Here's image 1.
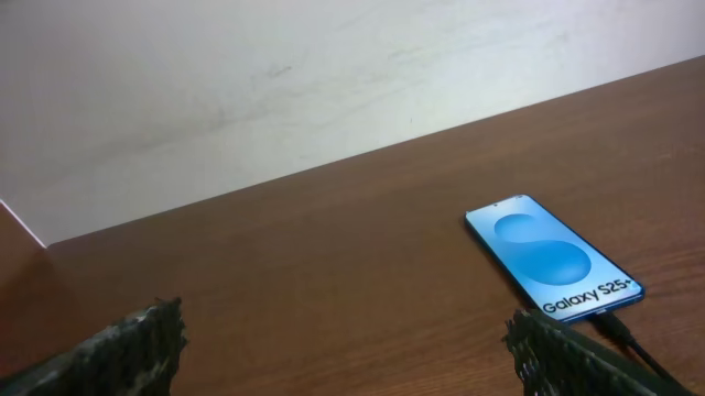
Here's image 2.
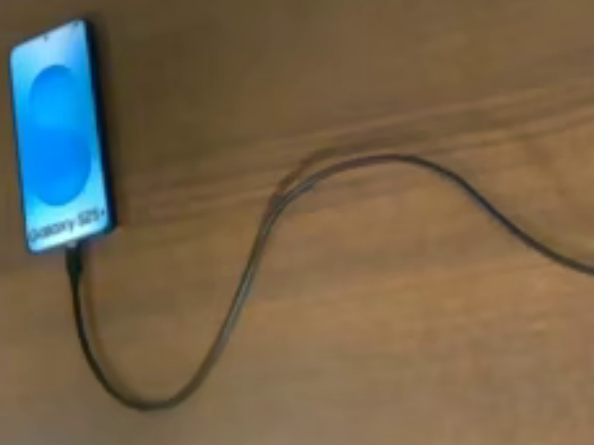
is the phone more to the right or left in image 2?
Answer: left
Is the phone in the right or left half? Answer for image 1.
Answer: right
